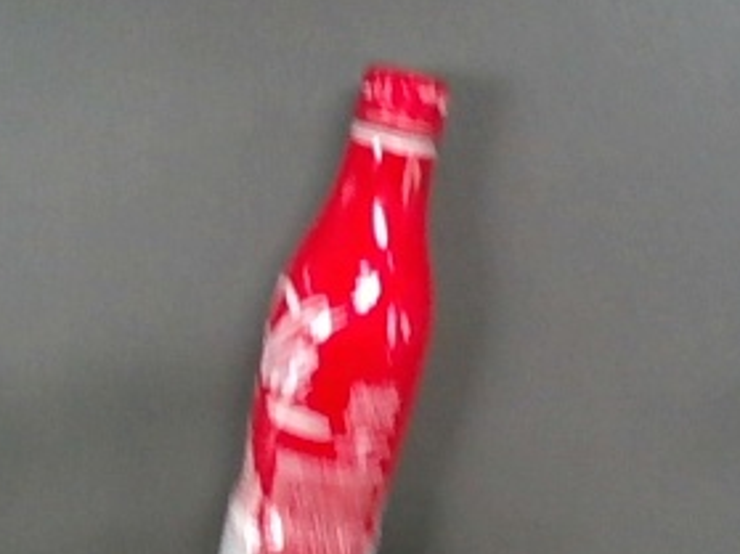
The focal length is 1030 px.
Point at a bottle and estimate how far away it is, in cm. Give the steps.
Location: (332, 367)
Endpoints: (264, 340), (421, 377)
Apparent span = sqrt((421 - 264)**2 + (377 - 340)**2) = 161 px
Physical span ~ 5.1 cm
Distance = focal length * physical span / apparent span = 1030 * 5.1 / 161 = 32.6 cm
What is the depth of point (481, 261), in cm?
35.9
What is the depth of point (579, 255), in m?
0.358
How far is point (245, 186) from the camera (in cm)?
35.2
